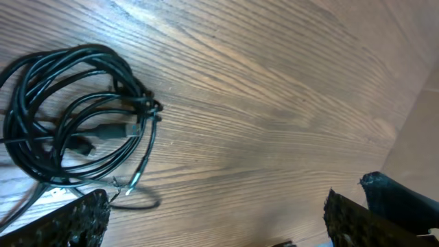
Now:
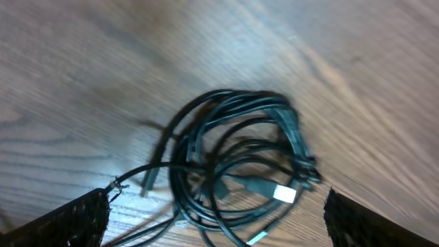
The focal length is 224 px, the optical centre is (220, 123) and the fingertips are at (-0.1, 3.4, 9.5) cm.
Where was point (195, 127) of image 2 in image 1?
[15, 100]
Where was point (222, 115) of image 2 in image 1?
[43, 79]
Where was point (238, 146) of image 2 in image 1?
[77, 104]
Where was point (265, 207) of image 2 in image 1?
[125, 148]
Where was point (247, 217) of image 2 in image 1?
[110, 163]
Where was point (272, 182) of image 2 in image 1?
[120, 125]
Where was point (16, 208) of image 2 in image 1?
out of view
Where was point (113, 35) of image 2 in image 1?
out of view
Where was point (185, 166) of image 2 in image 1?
[24, 138]
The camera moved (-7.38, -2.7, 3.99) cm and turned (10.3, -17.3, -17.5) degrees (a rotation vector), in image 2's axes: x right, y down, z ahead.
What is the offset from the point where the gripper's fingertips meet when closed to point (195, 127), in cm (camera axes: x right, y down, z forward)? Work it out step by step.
Match in image 1: (15, 100)
Lens distortion: small
Without the rotation = (15, 100) rotated by (-10.3, 17.3, 17.5) degrees = (124, 101)
Shift in x = 124 − 195 = -71 px
Pixels from centre = 124 − 220 = -96 px
Depth = (focal length × move right − pixels from centre × move ahead) ÷ shift = (224 × (-7.38) − (-96) × 3.99) ÷ (-71) = (-1653.12 − (-383.04)) ÷ (-71) = -1270.08 ÷ (-71) = 17.9 cm
Right of the camera = (x − centre x) × depth ÷ focal length = (195 − 220) × 17.9 ÷ 224 = -2.0 cm
Down from the camera = (y − centre y) × depth ÷ focal length = (127 − 123) × 17.9 ÷ 224 = 0.3 cm
From the fingertips = (right, down, depth) − fingertips = (-2.0, 0.3, 17.9) − (-0.1, 3.4, 9.5) = (-1.9, -3.1, 8.4) cm
Is that point where the fingertips would close? no
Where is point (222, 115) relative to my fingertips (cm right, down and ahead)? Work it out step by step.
Match in image 1: (43, 79)
Lens distortion: small
Without the rotation = (43, 79) rotated by (-10.3, 17.3, 17.5) degrees = (148, 90)
Shift in x = 148 − 222 = -74 px
Pixels from centre = 148 − 220 = -72 px
Depth = (focal length × move right − pixels from centre × move ahead) ÷ shift = (224 × (-7.38) − (-72) × 3.99) ÷ (-74) = (-1653.12 − (-287.28)) ÷ (-74) = -1365.84 ÷ (-74) = 18.5 cm
Right of the camera = (x − centre x) × depth ÷ focal length = (222 − 220) × 18.5 ÷ 224 = 0.2 cm
Down from the camera = (y − centre y) × depth ÷ focal length = (115 − 123) × 18.5 ÷ 224 = -0.7 cm
From the fingertips = (right, down, depth) − fingertips = (0.2, -0.7, 18.5) − (-0.1, 3.4, 9.5) = (0.3, -4.1, 9.0) cm
Is that point where the fingertips would close? no
